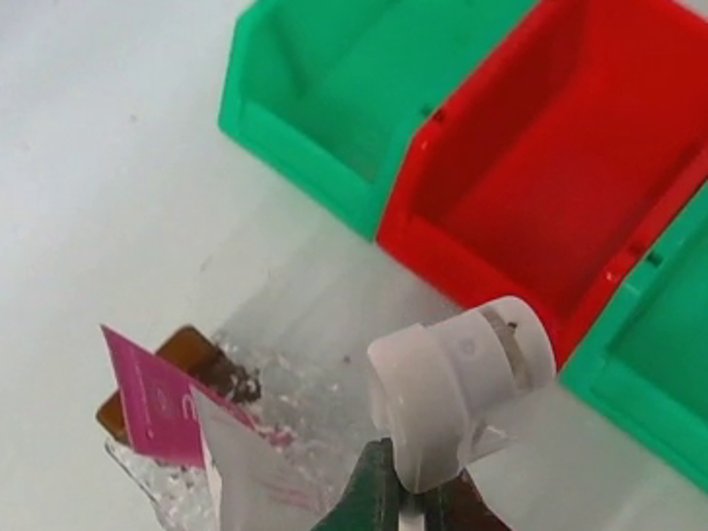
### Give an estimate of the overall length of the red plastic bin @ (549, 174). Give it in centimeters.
18.5cm.

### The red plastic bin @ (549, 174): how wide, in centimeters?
12.2cm.

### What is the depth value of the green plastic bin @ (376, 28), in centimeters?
48.7cm.

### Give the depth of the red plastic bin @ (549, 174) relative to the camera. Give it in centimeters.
44.5cm.

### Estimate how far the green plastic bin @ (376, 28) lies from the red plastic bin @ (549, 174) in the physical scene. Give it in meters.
0.154m.

